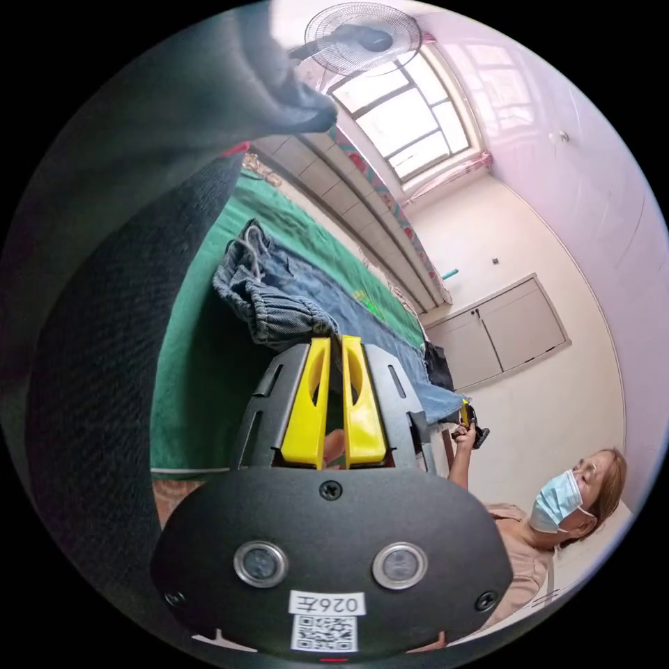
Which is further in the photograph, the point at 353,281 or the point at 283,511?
the point at 353,281

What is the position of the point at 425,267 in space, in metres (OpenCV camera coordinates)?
(1.148, -0.939, 2.290)

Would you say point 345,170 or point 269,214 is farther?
point 345,170

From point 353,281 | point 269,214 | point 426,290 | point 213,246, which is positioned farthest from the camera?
point 426,290

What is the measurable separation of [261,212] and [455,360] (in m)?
3.379

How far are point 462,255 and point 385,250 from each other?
7.629ft

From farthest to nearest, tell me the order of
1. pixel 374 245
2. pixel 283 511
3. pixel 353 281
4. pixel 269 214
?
pixel 374 245 > pixel 353 281 > pixel 269 214 > pixel 283 511

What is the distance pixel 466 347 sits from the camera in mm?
2855

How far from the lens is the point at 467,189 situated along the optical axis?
3225mm

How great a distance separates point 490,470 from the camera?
2.080 m

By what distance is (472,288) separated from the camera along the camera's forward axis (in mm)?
2927

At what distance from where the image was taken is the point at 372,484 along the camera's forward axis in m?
0.048

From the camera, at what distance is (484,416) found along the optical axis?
244.5cm

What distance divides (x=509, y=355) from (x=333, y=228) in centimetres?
320.1

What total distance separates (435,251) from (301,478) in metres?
4.468

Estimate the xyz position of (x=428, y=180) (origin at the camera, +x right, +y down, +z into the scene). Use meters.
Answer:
(2.037, -3.553, 3.217)

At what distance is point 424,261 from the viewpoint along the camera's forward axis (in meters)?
2.181

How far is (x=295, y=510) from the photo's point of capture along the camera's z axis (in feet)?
0.136

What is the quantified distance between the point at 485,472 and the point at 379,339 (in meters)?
3.287

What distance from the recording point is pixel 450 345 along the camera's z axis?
9.931 ft

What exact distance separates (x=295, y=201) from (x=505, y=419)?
3.664 m

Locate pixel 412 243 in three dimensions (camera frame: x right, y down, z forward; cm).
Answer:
(83.2, -106.8, 191.8)

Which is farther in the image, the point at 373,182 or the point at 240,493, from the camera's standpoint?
the point at 373,182
